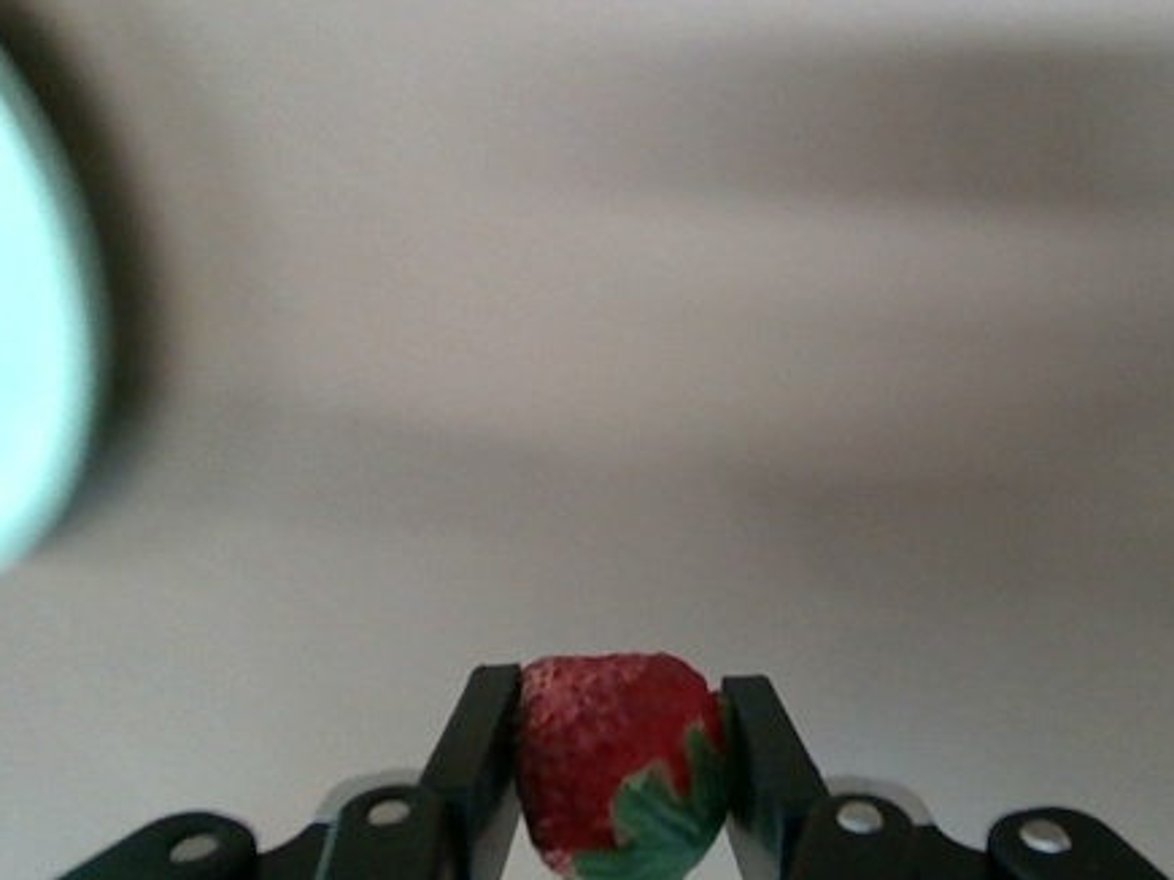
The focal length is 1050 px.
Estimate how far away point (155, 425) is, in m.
0.275
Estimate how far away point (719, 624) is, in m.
0.256
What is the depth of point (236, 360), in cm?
26.1
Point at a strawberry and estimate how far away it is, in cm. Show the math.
Position in the image: (619, 746)
Edges: (516, 778), (724, 778)
Apparent size = 724 - 516 = 208 px
Physical size ≈ 2.8 cm
Depth = focal length · physical size / apparent size = 1050 · 2.8 / 208 = 14.1 cm
